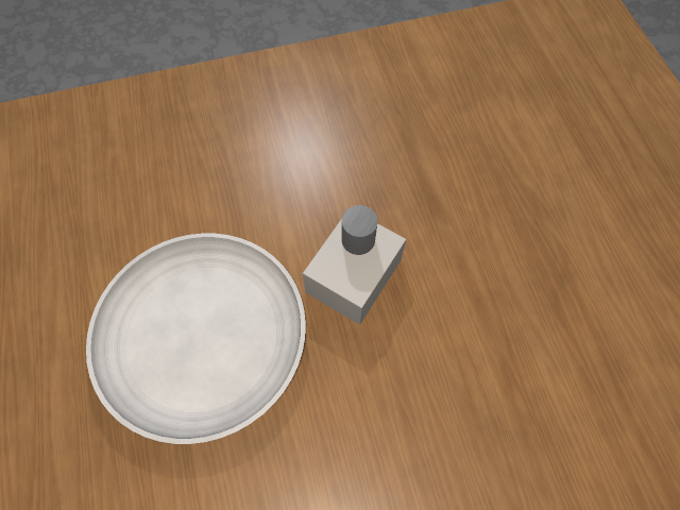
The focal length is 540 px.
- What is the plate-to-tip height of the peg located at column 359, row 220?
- 3.8 cm
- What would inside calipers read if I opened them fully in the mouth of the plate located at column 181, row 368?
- 19.6 cm
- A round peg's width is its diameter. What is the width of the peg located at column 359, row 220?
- 3.3 cm
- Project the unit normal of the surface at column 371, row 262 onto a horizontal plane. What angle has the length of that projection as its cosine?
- 90°
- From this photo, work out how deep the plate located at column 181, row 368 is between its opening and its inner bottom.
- 2.0 cm
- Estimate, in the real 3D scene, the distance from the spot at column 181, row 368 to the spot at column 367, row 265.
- 20.2 cm
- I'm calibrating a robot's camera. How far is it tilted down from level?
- 65°
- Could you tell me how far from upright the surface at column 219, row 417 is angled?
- 64°
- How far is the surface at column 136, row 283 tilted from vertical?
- 59°
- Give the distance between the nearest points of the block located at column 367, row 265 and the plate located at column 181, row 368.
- 0.8 cm
